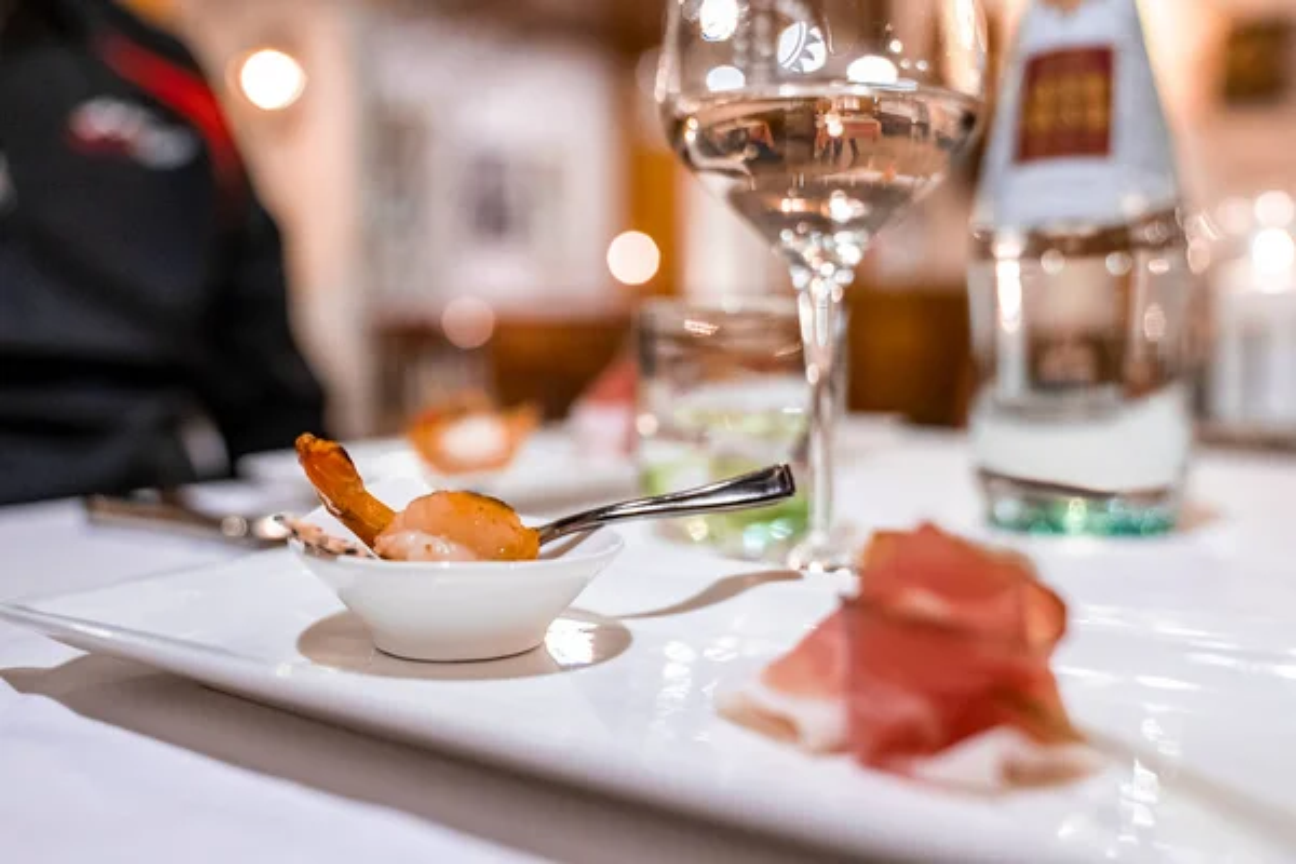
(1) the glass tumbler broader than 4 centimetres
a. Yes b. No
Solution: a.
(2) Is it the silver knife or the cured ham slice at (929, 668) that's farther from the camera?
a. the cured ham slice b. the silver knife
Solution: b.
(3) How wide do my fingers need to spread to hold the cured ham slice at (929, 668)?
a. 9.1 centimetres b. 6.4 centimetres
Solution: b.
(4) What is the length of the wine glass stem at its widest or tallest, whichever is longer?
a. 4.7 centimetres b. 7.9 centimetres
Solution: b.
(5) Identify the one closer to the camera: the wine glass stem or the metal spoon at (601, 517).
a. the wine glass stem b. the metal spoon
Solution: b.
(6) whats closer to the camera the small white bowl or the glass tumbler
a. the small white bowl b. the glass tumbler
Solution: a.
